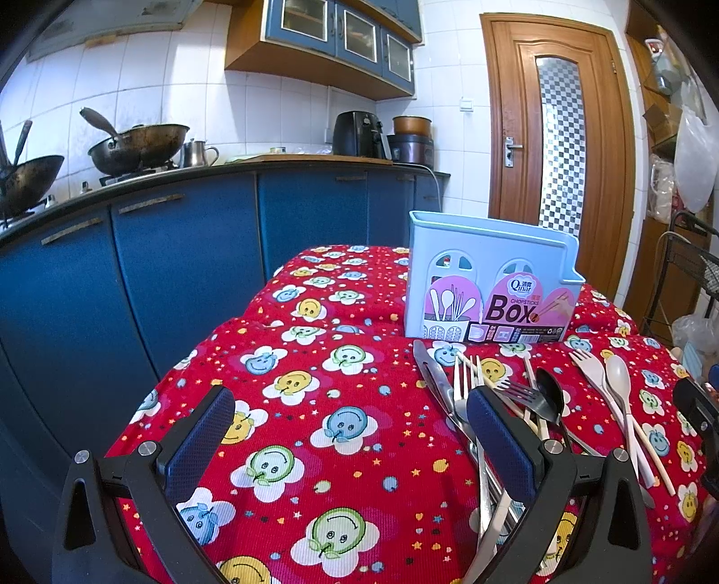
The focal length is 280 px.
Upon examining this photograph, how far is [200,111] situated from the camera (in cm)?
79.1

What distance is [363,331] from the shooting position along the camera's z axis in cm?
29.5

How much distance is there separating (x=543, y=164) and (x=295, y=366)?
1594mm

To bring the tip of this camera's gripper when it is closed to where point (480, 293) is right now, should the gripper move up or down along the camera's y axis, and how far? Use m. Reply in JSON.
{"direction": "up", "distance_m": 0.047}

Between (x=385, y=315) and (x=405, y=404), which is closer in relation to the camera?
(x=405, y=404)

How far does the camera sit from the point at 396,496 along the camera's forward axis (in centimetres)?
11.9

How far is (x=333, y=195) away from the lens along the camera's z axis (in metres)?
0.85

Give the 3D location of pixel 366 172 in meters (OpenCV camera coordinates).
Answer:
(0.050, -0.501, 0.942)

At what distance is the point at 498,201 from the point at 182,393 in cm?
163.5

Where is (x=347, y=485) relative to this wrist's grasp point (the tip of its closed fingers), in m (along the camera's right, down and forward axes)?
(-0.003, 0.060, -0.004)

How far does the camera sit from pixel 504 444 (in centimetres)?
7.2

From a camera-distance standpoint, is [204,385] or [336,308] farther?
[336,308]

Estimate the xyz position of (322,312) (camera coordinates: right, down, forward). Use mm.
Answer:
(-35, 6, 319)

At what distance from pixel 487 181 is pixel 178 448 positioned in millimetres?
1688

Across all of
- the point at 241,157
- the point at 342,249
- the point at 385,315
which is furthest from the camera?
the point at 241,157

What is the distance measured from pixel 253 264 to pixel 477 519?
0.73m

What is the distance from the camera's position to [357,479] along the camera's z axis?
130mm

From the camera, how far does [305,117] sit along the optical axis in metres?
1.18

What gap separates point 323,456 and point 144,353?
60.8 centimetres

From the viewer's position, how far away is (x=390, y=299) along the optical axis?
334 mm

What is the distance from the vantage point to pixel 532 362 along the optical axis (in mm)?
212

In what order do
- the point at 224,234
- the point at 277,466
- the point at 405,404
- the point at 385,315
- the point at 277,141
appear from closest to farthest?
the point at 277,466, the point at 405,404, the point at 385,315, the point at 224,234, the point at 277,141

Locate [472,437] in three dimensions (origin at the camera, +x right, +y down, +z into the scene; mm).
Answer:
(74, 82, 150)

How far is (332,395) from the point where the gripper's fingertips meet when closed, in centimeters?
6.7

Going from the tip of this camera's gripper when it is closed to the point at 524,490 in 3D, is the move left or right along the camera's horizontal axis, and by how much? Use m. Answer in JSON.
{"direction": "right", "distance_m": 0.048}

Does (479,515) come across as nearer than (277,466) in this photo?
Yes

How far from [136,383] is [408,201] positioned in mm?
1267
